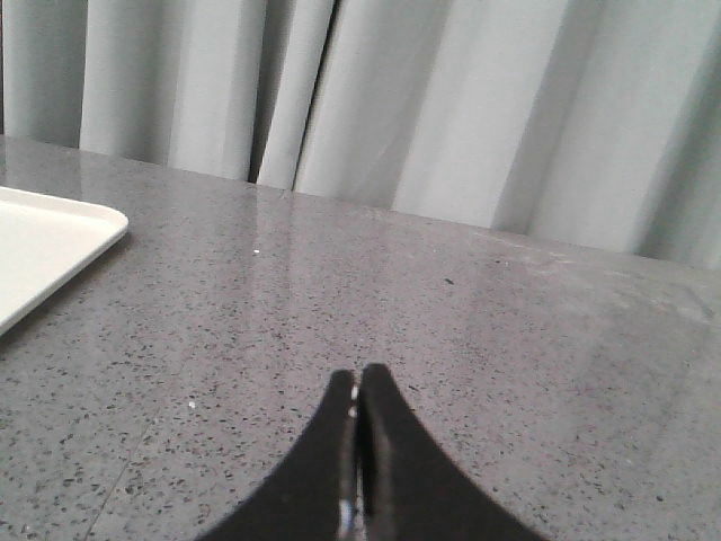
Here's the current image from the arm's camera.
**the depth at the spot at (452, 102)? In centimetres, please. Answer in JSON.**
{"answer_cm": 62.7}

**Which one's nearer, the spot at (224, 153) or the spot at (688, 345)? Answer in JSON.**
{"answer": "spot at (688, 345)"}

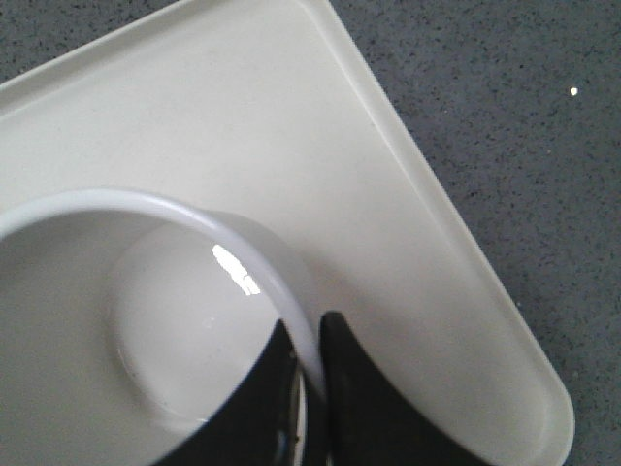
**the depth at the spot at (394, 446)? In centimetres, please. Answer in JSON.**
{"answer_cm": 6.4}

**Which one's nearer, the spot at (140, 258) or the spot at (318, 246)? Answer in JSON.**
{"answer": "spot at (140, 258)"}

